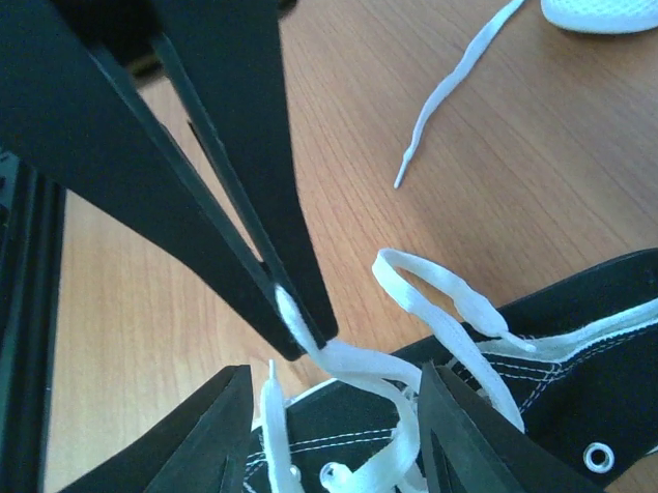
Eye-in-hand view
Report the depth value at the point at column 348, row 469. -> Approximately 0.144 m.
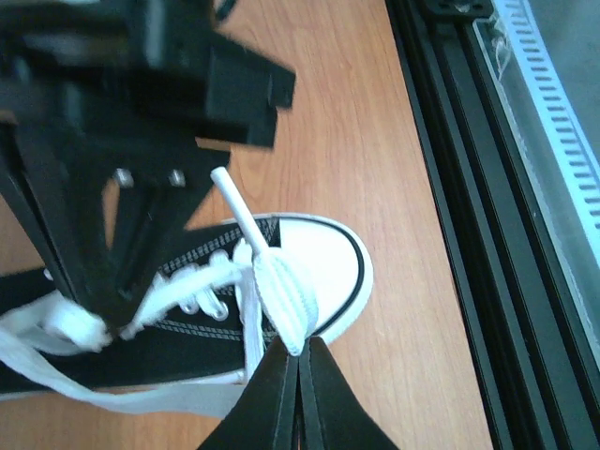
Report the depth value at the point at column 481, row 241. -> Approximately 0.270 m.
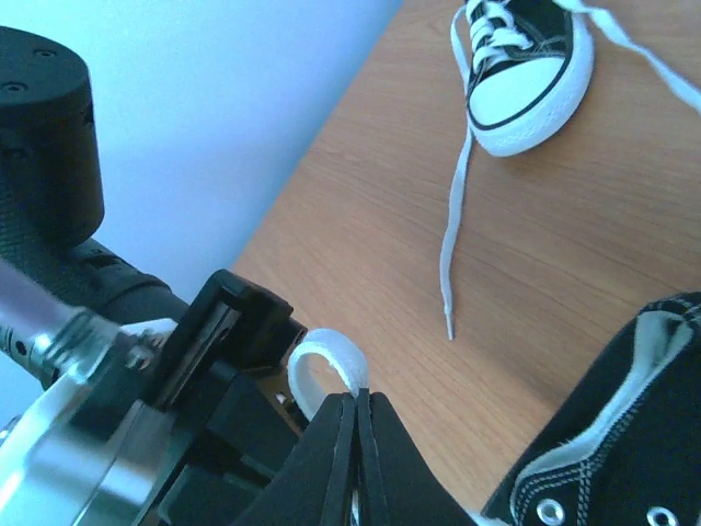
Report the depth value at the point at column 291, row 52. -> Approximately 0.600 m.
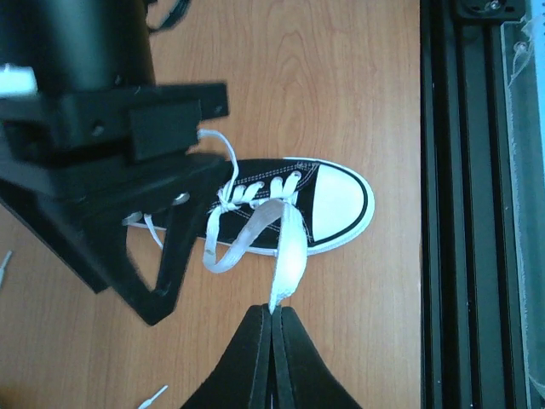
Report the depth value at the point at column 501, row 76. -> Approximately 0.342 m.
